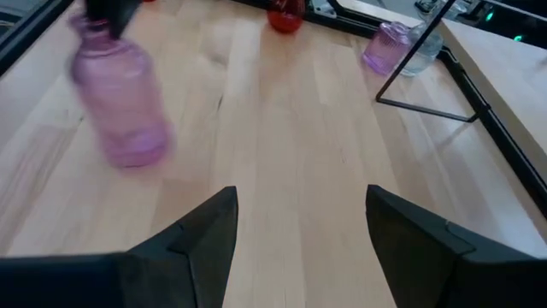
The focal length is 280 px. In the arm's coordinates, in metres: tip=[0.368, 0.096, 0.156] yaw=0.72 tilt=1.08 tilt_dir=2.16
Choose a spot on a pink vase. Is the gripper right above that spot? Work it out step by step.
Pink vase: at (111, 68)
Spot straight below the gripper: (238, 298)
Error right in the picture ≈ -0.117 m
Error up in the picture ≈ 0.116 m
Picture right, in the arm's axes = (cos(yaw), sin(yaw)) = (cos(0.72), sin(0.72)) = (0.752, 0.659)
Picture up, in the arm's axes = (-sin(yaw), cos(yaw)) = (-0.659, 0.752)
Move = error right * picture right + error up * picture up = -0.117 * (0.752, 0.659) + 0.116 * (-0.659, 0.752) = (-0.164, 0.010) m
New position = tip + move = (0.368, 0.096) + (-0.164, 0.010) = (0.204, 0.106) m
Distance to move = sqrt((-0.164)^2 + 0.010^2) = 0.164 m
Lined up (within 0.02 m)? 0.164 >= 0.02, so no
